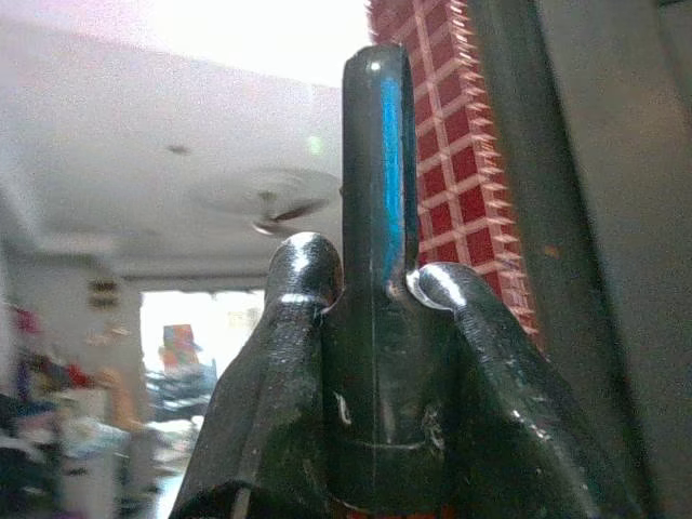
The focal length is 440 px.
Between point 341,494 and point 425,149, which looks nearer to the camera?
point 341,494

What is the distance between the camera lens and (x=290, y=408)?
0.184 ft

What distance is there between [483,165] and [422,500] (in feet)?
1.66

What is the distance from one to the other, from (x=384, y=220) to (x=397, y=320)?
0.02m

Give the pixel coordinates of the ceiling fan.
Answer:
(266, 204)

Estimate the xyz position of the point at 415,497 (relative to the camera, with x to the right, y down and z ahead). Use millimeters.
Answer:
(10, 35, 63)

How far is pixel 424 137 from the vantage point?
0.59m

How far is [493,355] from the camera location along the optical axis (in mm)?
61

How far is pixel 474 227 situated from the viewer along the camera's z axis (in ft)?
1.72

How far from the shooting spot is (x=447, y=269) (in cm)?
7.9

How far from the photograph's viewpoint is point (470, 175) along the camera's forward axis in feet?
1.74

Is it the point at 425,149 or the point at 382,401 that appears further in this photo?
the point at 425,149

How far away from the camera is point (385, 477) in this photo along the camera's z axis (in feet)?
0.21

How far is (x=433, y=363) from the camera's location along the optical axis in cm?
6.6

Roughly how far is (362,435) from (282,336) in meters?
0.02

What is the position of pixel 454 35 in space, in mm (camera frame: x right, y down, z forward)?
(135, -283, 557)
